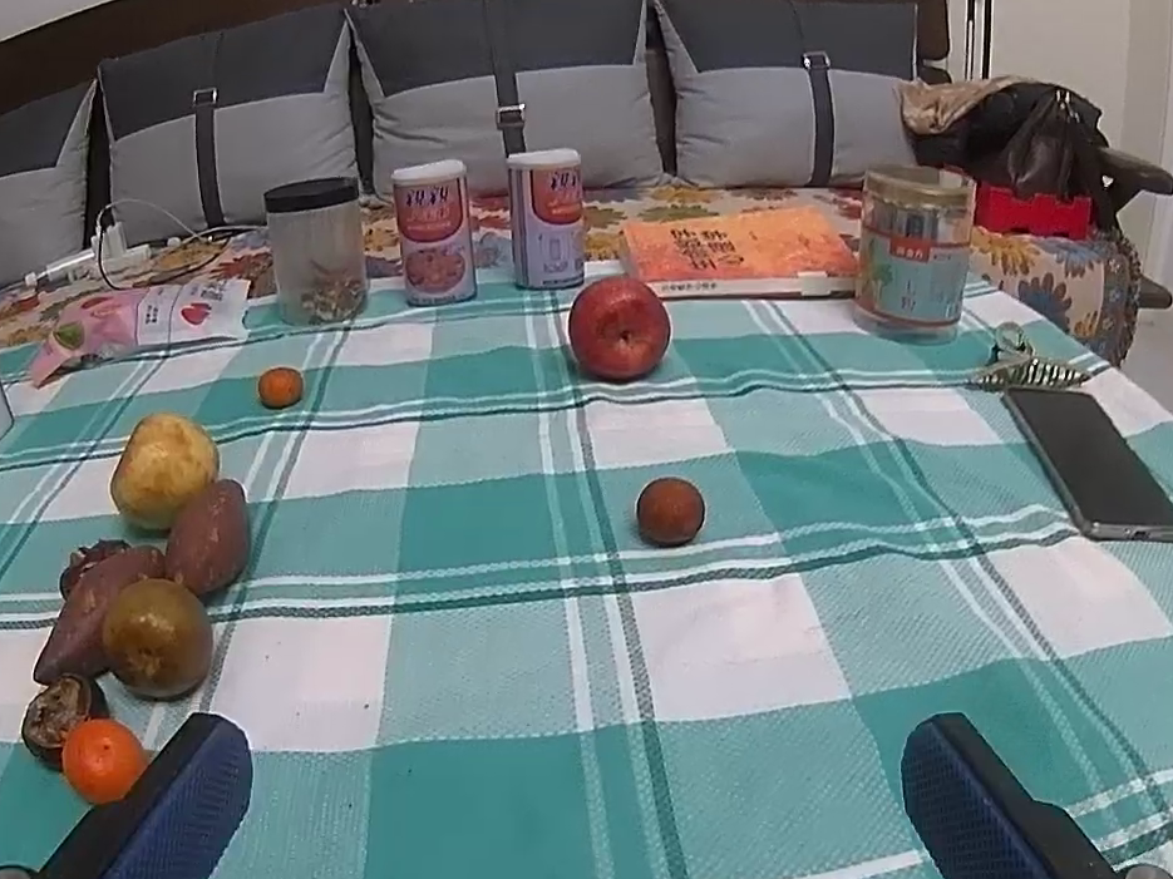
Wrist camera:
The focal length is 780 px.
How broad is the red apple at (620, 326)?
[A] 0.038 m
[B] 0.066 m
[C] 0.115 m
[B] 0.066 m
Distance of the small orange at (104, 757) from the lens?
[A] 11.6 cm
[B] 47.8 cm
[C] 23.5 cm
[C] 23.5 cm
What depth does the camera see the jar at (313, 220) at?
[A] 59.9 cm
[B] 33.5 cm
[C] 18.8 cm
[A] 59.9 cm
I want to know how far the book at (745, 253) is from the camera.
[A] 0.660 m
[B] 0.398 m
[A] 0.660 m
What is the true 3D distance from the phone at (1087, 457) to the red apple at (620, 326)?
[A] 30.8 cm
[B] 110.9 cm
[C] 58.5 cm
[A] 30.8 cm
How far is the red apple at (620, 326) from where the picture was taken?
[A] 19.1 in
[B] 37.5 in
[A] 19.1 in
